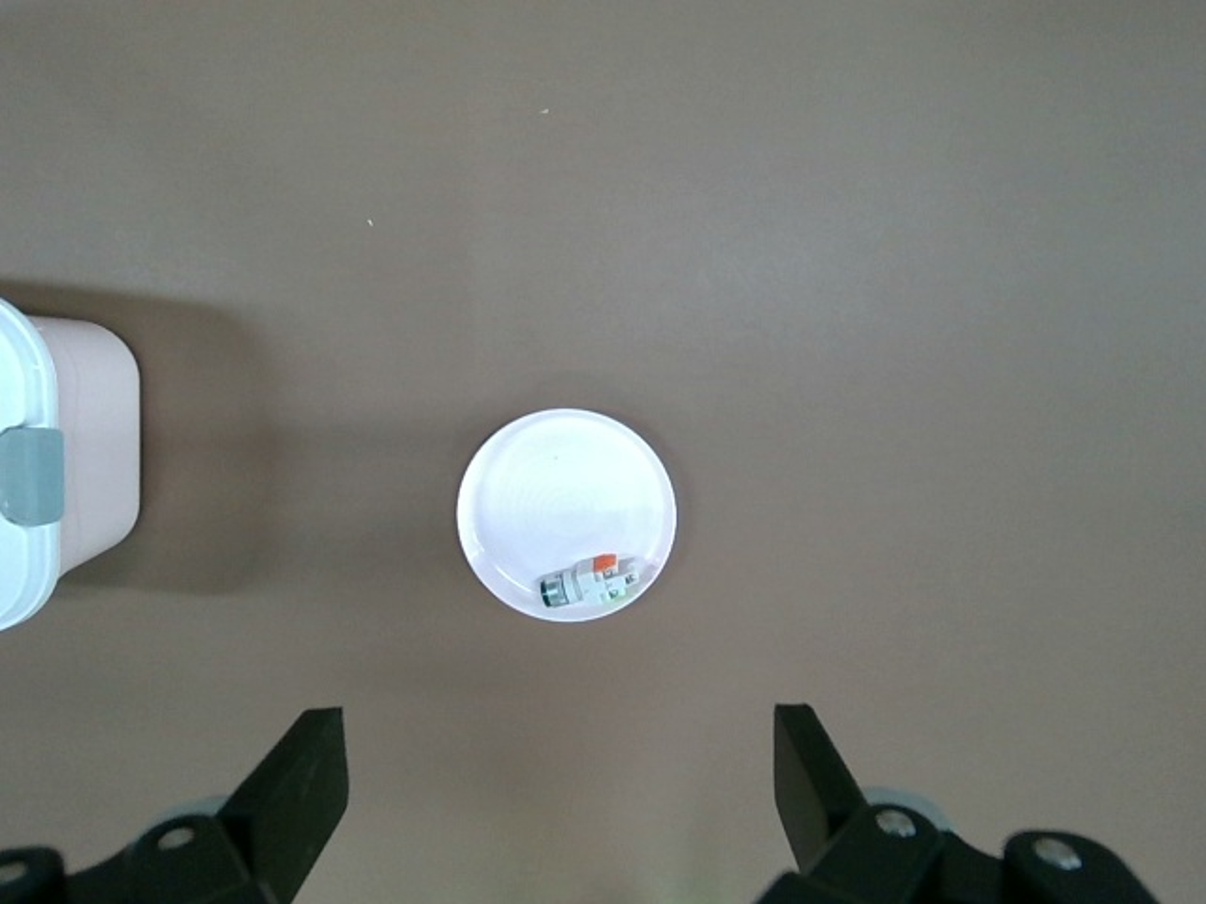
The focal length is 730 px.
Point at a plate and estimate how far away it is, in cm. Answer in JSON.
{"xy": [562, 490], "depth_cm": 62.6}
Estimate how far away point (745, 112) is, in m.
0.578
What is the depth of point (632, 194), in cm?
59.0
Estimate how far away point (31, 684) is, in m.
0.670
